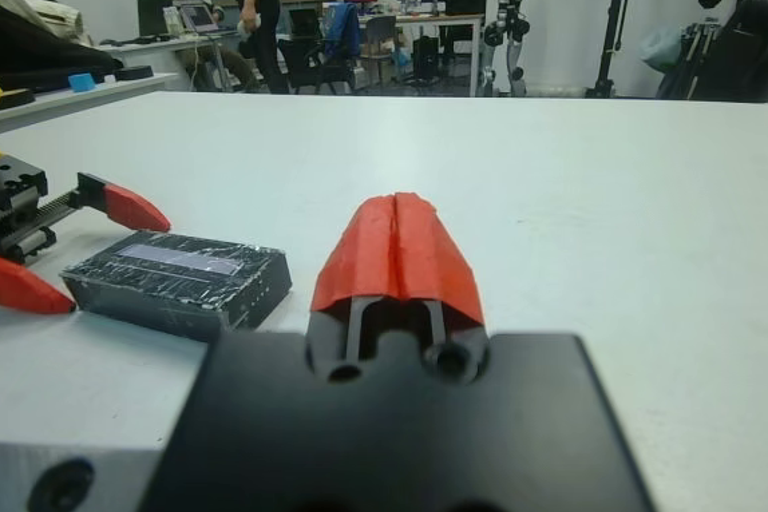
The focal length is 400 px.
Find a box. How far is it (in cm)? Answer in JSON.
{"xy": [178, 280], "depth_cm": 20.8}
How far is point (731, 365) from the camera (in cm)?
17.1
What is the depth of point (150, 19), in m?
2.319
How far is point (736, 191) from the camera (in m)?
0.308
